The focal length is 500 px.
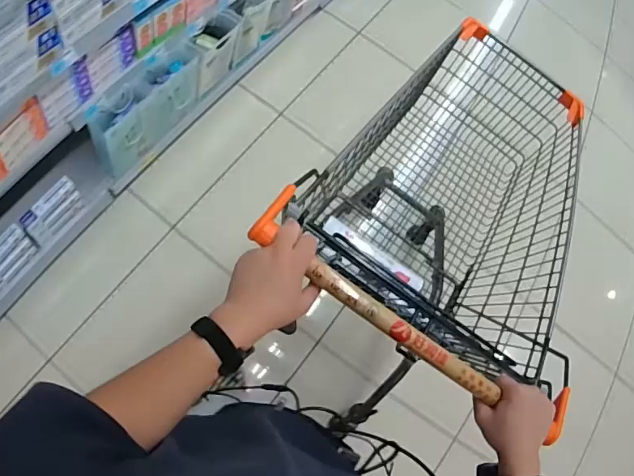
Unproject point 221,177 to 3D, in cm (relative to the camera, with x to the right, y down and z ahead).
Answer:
(-32.7, -20.5, 168.2)

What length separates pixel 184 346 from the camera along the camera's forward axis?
485 millimetres

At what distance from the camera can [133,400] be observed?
43.1 cm

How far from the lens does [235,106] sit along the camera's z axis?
5.703 feet

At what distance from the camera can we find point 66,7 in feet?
2.879

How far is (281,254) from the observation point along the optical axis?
0.556 metres

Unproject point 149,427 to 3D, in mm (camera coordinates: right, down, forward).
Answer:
(-152, 184, 431)

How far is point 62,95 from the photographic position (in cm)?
110.9

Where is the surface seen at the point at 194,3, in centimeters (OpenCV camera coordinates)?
(-35.2, -68.4, 131.3)

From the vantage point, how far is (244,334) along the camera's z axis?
51.5 centimetres

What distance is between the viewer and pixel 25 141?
1.055 m

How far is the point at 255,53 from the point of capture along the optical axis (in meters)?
1.722

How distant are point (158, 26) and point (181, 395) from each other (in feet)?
3.680

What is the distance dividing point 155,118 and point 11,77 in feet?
1.828
